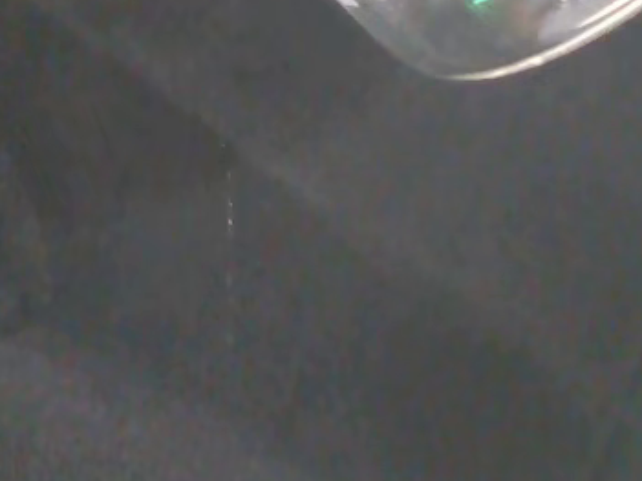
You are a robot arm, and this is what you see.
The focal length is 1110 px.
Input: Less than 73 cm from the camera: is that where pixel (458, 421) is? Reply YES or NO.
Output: YES.
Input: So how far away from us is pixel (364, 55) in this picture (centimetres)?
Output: 31.0 cm.
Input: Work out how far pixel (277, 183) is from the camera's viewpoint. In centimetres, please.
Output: 29.8 cm.
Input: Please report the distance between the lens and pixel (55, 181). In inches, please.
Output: 10.5 in.
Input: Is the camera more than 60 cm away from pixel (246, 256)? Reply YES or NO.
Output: NO.
